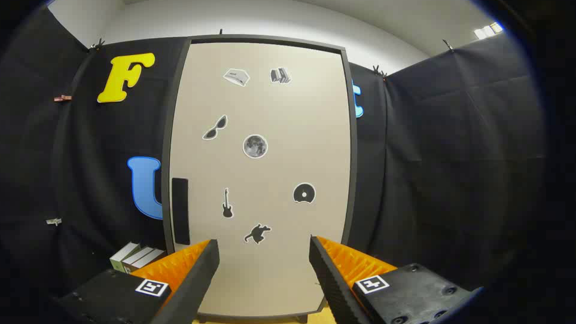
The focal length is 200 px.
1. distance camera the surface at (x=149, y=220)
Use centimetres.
64.5 centimetres.
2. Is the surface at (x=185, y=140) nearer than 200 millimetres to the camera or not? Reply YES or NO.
NO.
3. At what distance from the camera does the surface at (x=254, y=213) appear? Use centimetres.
34.4 centimetres.
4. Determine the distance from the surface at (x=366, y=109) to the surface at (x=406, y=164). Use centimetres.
43.1 centimetres.
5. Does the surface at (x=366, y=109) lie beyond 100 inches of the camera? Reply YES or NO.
NO.
